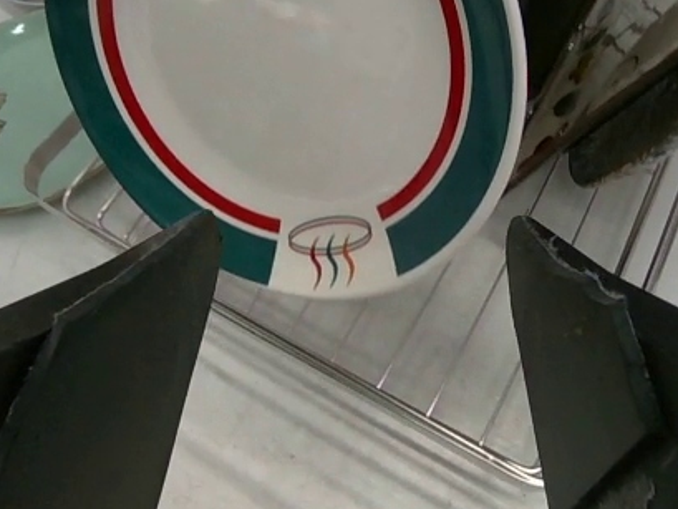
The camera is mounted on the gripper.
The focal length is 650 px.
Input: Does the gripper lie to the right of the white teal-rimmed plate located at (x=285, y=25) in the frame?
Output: yes
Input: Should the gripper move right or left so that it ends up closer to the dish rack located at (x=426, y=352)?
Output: right
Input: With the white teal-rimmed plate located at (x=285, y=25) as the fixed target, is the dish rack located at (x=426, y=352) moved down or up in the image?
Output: up
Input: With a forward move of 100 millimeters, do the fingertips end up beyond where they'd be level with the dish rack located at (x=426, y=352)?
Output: yes
